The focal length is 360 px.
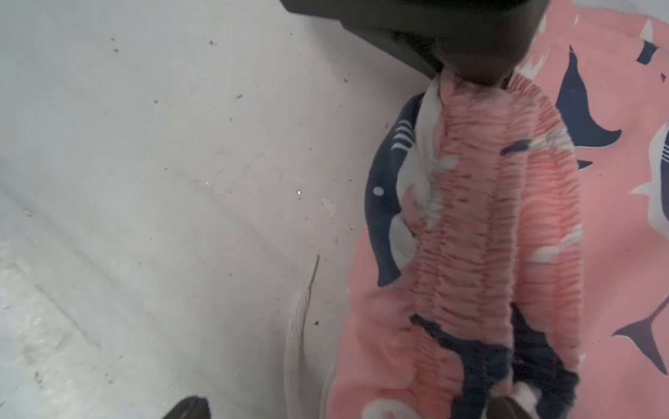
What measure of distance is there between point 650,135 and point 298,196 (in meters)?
0.195

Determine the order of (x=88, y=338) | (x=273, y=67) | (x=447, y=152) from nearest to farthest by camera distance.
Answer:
(x=447, y=152) < (x=88, y=338) < (x=273, y=67)

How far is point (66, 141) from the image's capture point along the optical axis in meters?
0.139

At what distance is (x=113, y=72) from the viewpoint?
14.6 centimetres

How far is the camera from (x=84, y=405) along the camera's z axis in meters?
0.129

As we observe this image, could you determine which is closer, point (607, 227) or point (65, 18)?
point (65, 18)

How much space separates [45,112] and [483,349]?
16.5 cm

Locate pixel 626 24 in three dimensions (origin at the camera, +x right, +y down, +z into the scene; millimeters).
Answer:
(171, -101, 203)

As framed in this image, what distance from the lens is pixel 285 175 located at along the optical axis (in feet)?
0.519

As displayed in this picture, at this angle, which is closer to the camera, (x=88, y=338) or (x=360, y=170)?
(x=88, y=338)

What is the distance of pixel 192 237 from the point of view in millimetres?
145

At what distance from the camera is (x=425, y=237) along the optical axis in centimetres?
10.1

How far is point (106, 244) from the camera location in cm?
13.8

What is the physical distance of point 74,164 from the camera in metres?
0.138

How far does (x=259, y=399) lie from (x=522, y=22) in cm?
14.3

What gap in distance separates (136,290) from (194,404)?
6.4cm

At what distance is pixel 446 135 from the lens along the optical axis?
0.102m

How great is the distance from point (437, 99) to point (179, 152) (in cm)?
10.2

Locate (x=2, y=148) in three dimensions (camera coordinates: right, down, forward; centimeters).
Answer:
(-11.6, -2.0, 13.3)

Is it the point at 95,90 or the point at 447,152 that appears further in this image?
the point at 95,90

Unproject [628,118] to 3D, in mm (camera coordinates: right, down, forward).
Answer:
(162, -46, 191)

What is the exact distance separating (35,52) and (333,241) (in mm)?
130

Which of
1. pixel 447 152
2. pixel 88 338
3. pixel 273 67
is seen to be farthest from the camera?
pixel 273 67
